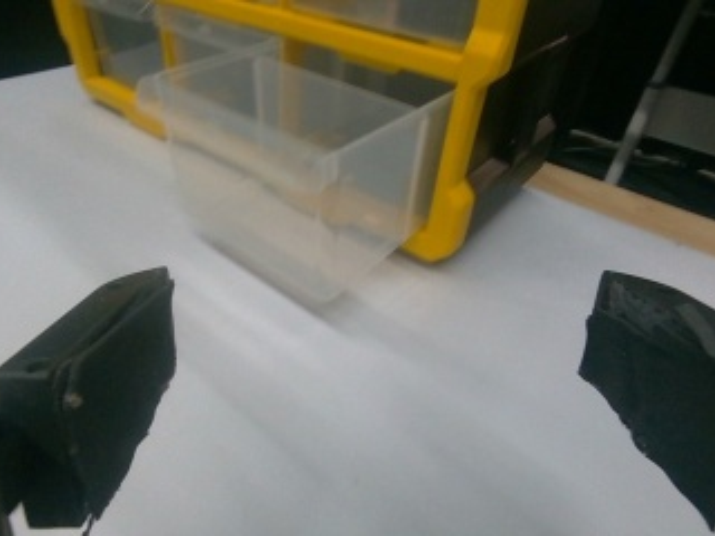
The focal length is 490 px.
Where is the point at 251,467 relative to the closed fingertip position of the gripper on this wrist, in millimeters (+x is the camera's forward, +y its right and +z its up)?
(75, -44, -72)

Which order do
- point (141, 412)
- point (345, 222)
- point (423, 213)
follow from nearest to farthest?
point (141, 412)
point (345, 222)
point (423, 213)

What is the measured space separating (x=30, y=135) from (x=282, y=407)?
346 mm

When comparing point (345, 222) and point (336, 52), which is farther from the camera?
point (336, 52)

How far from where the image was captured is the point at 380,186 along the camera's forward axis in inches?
8.67

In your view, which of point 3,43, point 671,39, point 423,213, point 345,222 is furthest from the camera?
point 671,39

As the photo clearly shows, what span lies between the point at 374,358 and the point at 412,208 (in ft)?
0.262

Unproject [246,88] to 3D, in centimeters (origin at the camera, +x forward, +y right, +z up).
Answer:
(27.6, -6.4, 10.4)

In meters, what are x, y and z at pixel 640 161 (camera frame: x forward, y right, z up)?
(1.726, 0.974, 0.367)

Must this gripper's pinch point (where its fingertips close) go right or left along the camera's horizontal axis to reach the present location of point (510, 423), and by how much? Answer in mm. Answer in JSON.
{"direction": "right", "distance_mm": 64}

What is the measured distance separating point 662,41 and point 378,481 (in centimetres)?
151.5

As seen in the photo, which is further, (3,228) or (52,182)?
(52,182)

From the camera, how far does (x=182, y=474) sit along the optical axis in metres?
0.182

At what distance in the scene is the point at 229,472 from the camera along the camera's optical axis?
0.185m

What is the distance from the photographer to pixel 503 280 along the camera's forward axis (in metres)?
0.292

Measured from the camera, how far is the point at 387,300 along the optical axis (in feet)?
0.883

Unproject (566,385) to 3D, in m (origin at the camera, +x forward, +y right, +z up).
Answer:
(0.234, 0.098, -0.055)

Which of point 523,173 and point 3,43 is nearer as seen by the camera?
point 523,173

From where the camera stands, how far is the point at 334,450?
197mm

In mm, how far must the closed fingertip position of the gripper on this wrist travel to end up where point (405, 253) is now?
193

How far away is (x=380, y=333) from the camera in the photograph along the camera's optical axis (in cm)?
24.9

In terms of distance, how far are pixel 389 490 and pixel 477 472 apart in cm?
3.6

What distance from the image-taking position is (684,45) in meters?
1.284

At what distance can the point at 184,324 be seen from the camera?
0.241 m

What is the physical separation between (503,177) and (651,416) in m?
0.234

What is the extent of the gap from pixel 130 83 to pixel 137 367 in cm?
42.0

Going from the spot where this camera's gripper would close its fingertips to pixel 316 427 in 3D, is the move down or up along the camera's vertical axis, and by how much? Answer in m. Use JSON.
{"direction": "down", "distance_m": 0.061}
